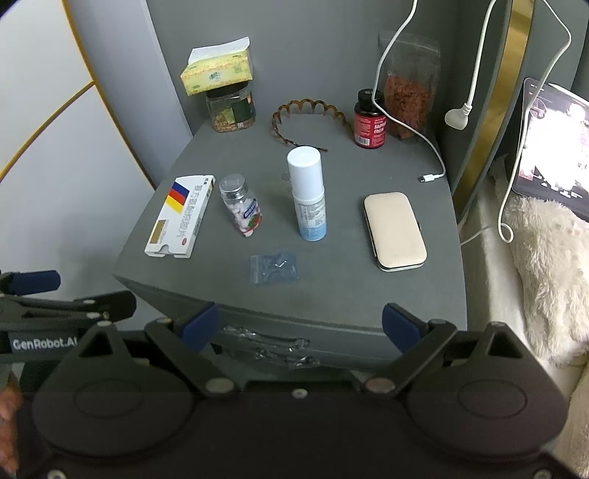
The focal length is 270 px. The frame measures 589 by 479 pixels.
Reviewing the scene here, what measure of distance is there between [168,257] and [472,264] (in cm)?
41.7

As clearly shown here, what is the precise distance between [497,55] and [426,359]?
0.302m

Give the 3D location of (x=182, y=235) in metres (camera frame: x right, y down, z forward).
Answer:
(-0.152, -0.011, 0.331)

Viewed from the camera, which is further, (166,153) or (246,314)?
(166,153)

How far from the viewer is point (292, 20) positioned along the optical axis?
34.7 cm

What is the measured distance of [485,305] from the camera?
0.950 ft

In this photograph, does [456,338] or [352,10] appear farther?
[352,10]

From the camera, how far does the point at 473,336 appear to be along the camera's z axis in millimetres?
73

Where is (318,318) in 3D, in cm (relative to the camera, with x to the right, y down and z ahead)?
(1.8, 7.5, 27.1)

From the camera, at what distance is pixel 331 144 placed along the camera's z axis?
41.7 centimetres

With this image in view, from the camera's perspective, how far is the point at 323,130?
0.441 m

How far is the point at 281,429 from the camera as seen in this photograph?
43 mm

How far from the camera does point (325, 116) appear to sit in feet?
1.523

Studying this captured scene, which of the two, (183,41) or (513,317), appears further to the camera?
(183,41)

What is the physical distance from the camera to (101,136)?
0.357 meters

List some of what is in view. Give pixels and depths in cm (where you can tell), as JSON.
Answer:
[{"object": "tablet", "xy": [552, 144]}, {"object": "grey nightstand", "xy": [331, 295], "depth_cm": 28.3}]

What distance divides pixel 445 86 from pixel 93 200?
0.625 metres
